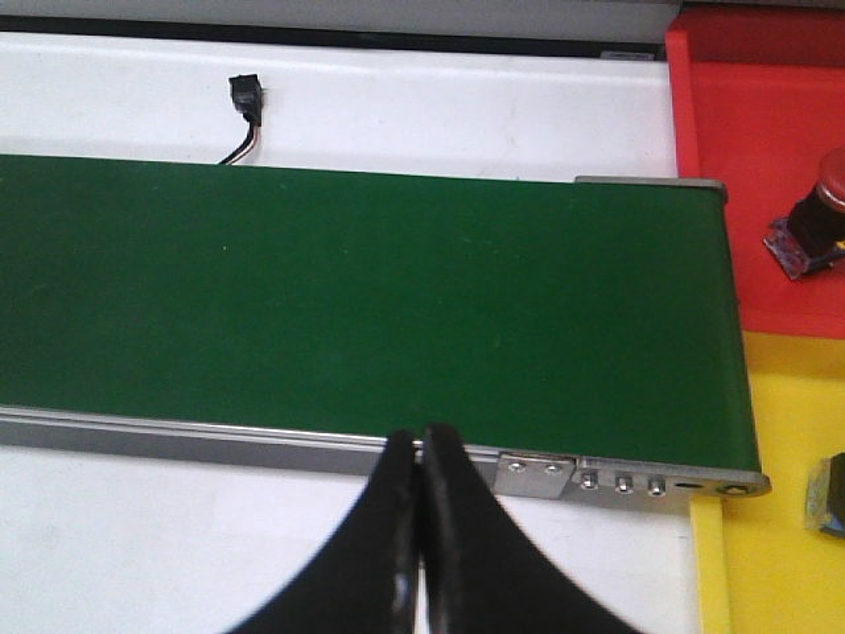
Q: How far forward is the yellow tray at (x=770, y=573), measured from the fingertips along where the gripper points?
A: 0.153 m
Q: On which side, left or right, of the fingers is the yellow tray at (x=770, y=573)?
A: Right
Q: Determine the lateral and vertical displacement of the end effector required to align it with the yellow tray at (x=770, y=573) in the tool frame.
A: 0.165 m to the right / 0.162 m down
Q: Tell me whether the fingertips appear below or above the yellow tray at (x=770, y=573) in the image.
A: Above
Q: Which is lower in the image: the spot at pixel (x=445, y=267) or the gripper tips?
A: The gripper tips
